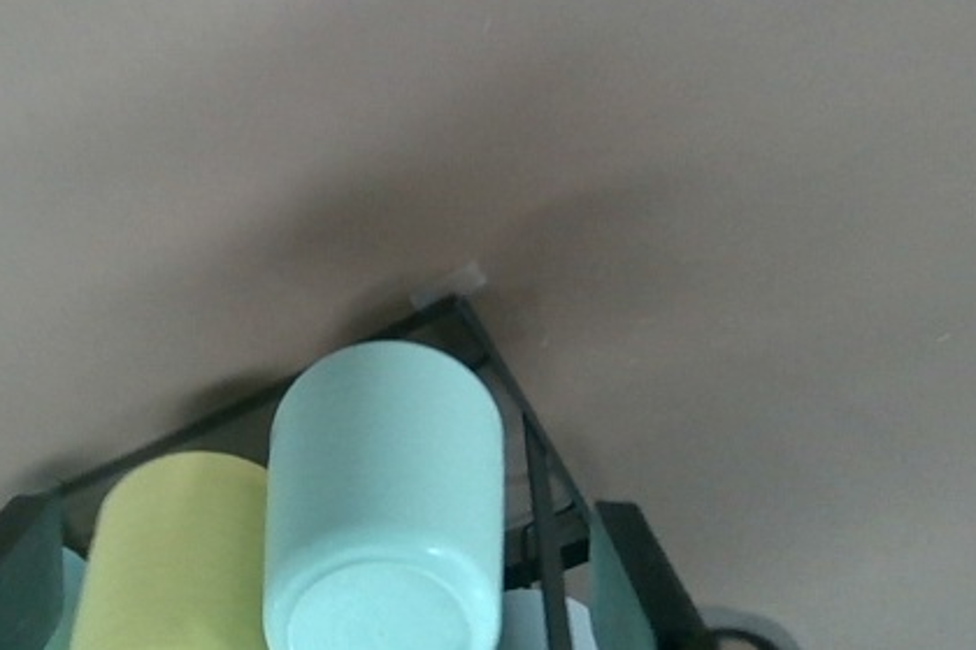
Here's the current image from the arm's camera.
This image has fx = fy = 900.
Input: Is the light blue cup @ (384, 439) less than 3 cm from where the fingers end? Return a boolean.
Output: False
